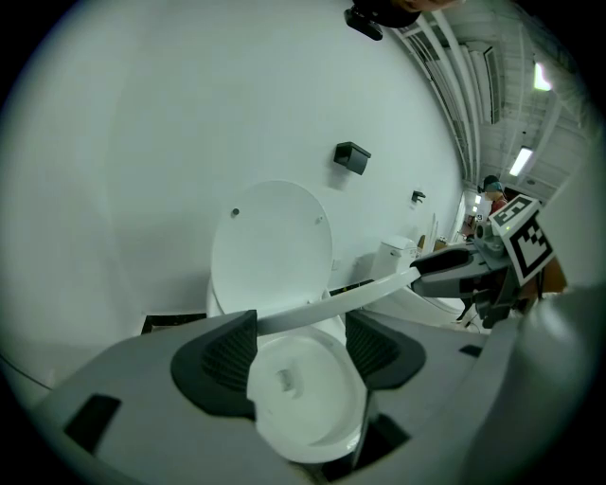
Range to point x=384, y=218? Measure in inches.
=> It's 43.6 in away.
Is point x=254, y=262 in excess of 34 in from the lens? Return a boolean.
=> false
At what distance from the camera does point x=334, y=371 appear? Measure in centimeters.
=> Close to 36.3 cm.
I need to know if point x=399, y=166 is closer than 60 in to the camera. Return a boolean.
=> true
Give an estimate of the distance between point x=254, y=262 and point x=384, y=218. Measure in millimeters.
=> About 1151 mm apart.
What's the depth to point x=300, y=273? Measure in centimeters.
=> 44.3 cm, roughly.
